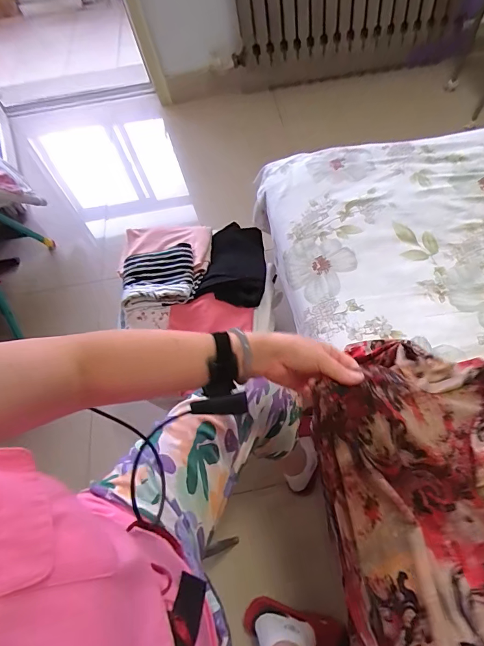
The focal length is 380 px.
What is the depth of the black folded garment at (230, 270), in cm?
94.0
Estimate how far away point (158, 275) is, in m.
0.888
